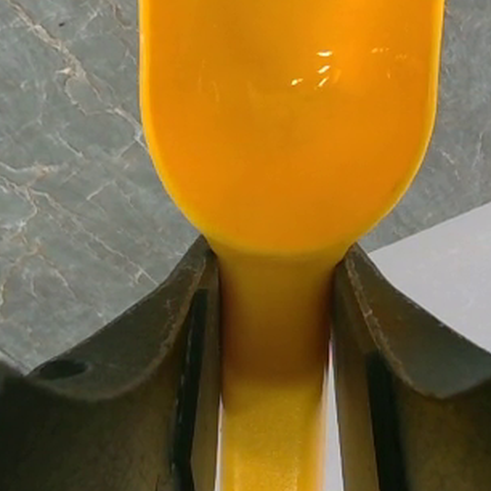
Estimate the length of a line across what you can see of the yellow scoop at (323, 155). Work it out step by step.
Actual size ≈ 5.0 cm
Opposite edges: (153, 155), (421, 155)
Size in the image = 421 - 153 = 268 px
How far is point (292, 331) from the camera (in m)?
0.123
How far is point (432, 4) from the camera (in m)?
0.113
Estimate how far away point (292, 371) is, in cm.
12.5
